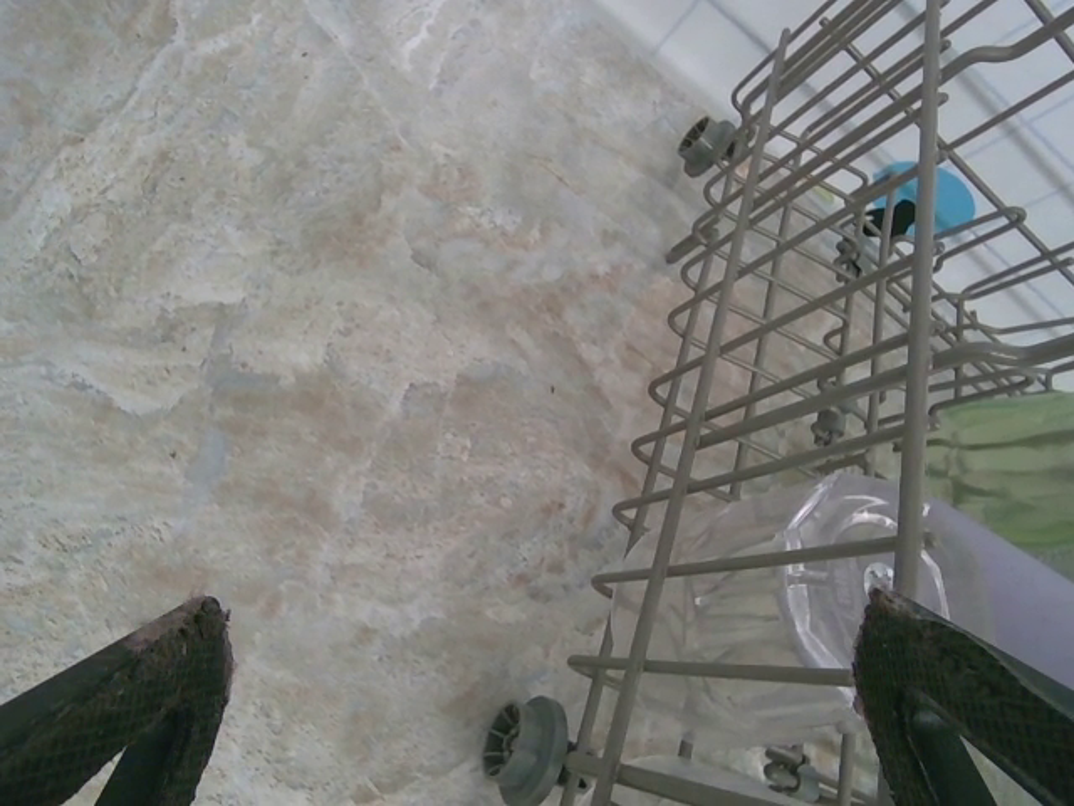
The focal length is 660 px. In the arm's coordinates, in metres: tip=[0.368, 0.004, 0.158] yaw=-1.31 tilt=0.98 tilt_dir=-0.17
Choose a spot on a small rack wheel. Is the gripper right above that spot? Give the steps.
Small rack wheel: pixel (527, 743)
Where the gripper would land: (304, 651)
Error right in the picture ≈ 0.069 m
Error up in the picture ≈ -0.029 m
Picture right, in the arm's axes = (cos(yaw), sin(yaw)) = (cos(-1.31), sin(-1.31)) = (0.258, -0.966)
Picture up, in the arm's axes = (-sin(yaw), cos(yaw)) = (0.966, 0.258)
Move = error right × picture right + error up × picture up = 0.069 × (0.258, -0.966) + (-0.029) × (0.966, 0.258) = (-0.010, -0.074) m
New position = tip + move = (0.368, 0.004) + (-0.010, -0.074) = (0.358, -0.070) m
Length of the move = √((-0.010)² + (-0.074)²) = 0.075 m
Lined up (within 0.02 m)? 0.075 ≥ 0.02, so no
